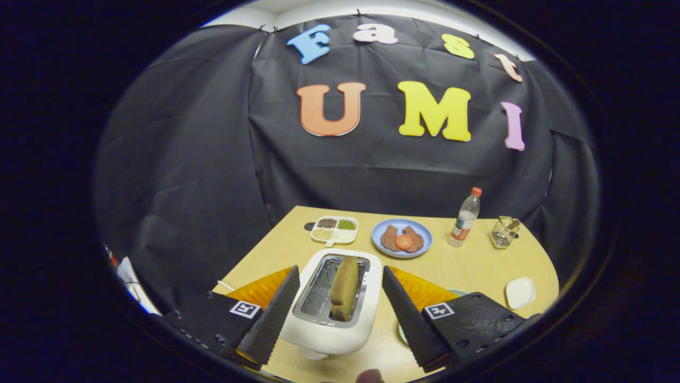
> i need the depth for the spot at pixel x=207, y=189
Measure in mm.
Somewhere near 553 millimetres.
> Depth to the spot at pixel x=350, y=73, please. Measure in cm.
The spot at pixel x=350, y=73 sits about 62.5 centimetres away.
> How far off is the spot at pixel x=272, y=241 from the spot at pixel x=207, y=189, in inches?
Best guess: 15.4 inches.
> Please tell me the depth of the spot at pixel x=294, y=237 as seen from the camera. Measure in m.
Around 0.579 metres.
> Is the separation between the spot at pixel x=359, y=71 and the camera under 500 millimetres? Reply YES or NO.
NO
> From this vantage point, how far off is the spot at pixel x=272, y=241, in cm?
Depth: 54.9 centimetres.
